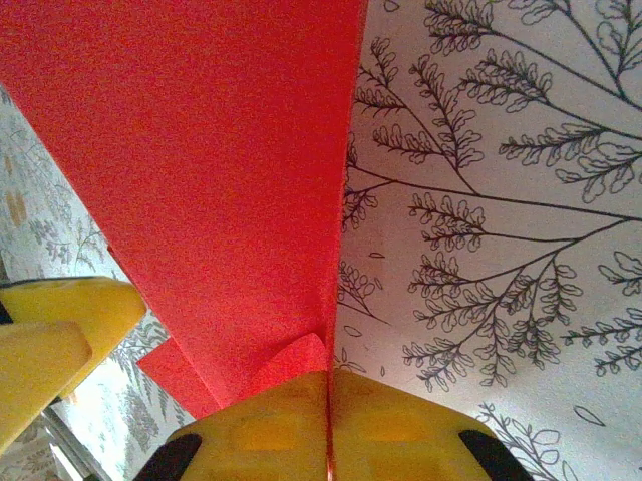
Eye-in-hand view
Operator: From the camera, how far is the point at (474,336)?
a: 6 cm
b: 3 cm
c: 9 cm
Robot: c
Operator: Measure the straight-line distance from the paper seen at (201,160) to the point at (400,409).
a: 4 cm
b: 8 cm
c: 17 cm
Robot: b
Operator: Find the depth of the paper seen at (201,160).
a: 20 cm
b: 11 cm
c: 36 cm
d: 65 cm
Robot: b
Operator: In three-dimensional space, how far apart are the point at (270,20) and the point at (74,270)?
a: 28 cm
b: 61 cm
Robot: a
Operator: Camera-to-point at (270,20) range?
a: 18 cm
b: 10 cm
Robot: b
